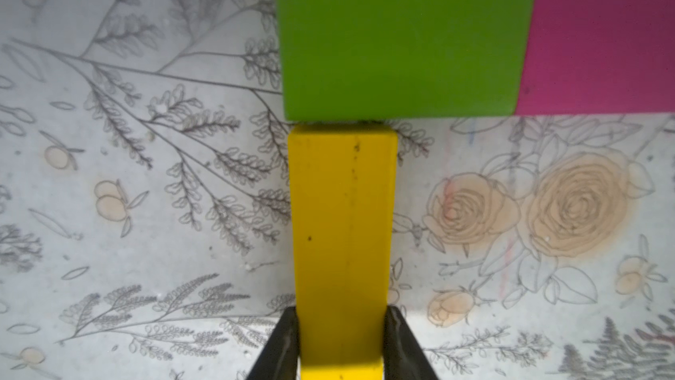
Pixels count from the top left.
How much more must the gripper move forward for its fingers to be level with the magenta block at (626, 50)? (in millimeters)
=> About 12 millimeters.
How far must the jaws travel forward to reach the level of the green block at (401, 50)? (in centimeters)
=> About 0.8 centimeters.
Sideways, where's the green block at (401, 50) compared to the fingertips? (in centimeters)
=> 1.4 centimeters to the right.
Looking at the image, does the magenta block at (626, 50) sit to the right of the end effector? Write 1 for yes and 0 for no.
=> 1
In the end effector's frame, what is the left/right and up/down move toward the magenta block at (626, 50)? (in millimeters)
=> 72 millimeters to the right / 82 millimeters up.
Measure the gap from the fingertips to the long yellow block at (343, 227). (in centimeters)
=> About 4.0 centimeters.
